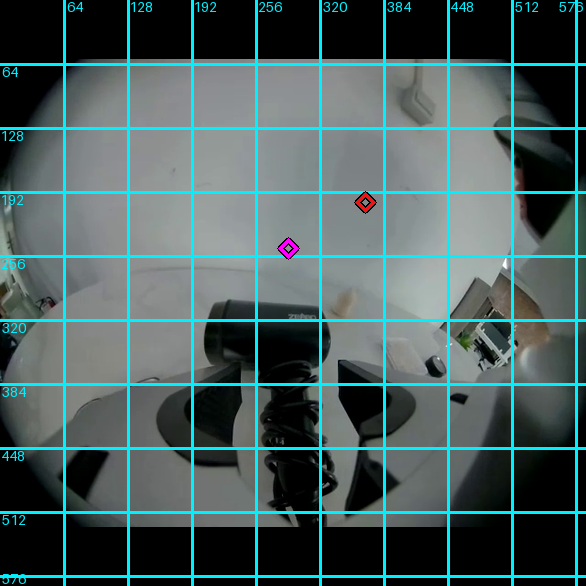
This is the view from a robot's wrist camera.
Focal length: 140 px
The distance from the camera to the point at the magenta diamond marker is 34.2 cm.
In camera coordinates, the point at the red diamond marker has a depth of 28.0 cm.
